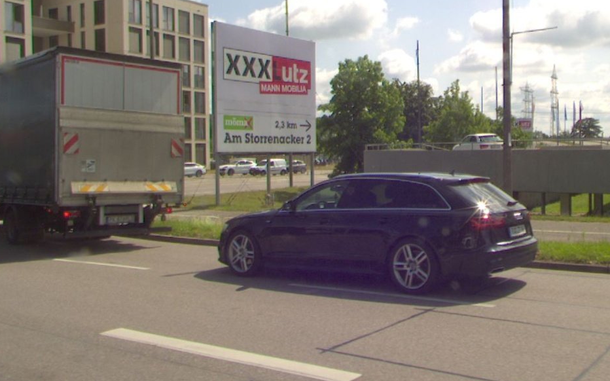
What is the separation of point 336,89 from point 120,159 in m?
24.5

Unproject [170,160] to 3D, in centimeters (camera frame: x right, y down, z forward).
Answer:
(-274, -62, 1400)

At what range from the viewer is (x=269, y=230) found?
30.6ft

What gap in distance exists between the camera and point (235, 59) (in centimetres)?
2261

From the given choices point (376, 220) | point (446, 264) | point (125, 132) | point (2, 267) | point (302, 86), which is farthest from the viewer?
point (302, 86)

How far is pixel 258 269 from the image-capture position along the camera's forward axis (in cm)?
946

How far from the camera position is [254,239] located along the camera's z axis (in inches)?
373

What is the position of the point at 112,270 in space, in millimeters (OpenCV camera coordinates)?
(-2953, 1183, 10686)

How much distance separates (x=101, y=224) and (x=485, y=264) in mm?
8919

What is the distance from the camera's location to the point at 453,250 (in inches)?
289

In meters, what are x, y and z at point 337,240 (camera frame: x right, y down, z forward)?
(0.44, 0.62, 8.40)

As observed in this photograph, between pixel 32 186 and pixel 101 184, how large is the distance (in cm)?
158

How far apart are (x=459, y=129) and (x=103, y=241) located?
3633cm

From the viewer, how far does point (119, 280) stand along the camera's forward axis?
31.8 feet

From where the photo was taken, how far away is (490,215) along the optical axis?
7.36 metres

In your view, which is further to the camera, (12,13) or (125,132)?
(12,13)

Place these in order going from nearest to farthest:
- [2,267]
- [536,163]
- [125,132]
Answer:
[2,267] → [125,132] → [536,163]

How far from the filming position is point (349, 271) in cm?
855

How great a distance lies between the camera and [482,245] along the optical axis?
7274 millimetres

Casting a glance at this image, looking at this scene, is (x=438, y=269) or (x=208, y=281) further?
(x=208, y=281)

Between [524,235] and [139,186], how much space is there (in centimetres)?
837

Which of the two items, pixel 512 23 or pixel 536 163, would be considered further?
pixel 536 163

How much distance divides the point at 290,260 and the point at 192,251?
4351 millimetres
